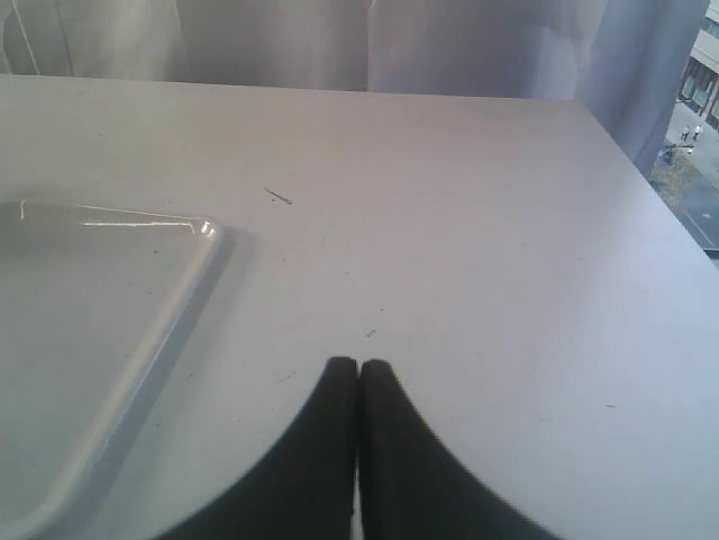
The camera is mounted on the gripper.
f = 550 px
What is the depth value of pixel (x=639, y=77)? Roughly 705 mm
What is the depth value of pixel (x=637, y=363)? Roughly 341 mm
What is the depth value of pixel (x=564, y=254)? Roughly 433 mm
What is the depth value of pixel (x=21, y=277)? Roughly 410 mm
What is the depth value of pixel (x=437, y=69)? Roughly 726 mm
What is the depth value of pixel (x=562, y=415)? Roughly 310 mm
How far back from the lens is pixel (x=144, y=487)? Roughly 276 mm
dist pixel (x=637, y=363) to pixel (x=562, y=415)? Roughly 69 mm
